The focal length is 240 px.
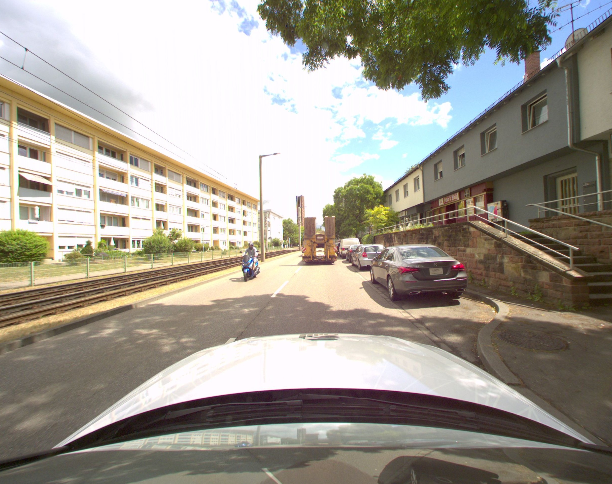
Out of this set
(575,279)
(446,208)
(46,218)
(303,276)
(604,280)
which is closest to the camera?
(575,279)

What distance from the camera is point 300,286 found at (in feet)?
28.3

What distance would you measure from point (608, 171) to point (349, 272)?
10.1 metres

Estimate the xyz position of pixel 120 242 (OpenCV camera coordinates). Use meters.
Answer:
(-22.61, 0.06, 30.47)

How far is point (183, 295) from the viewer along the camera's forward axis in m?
7.66

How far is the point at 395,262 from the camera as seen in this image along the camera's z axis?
6161mm

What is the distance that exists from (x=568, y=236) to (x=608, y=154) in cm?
461

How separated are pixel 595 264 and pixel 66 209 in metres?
35.5

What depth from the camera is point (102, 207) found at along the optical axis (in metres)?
27.3

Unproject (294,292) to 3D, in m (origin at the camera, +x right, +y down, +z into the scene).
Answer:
(-0.34, 1.59, 7.76)

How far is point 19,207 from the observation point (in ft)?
68.0

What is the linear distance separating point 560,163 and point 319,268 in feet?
38.9

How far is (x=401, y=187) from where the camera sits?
24316 millimetres

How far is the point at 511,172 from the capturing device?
1135cm

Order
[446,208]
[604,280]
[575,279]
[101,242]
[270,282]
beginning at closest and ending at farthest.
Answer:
[575,279] < [604,280] < [270,282] < [446,208] < [101,242]

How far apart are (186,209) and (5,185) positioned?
2089 cm

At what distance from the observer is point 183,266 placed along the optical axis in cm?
2070

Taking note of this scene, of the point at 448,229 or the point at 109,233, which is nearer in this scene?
the point at 448,229

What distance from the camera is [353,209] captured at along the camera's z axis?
33.2 m

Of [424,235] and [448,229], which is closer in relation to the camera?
[448,229]

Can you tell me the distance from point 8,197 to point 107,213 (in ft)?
25.5

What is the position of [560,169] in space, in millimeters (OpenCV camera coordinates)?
(10230, -2883, 9255)

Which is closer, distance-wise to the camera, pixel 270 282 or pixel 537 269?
pixel 537 269
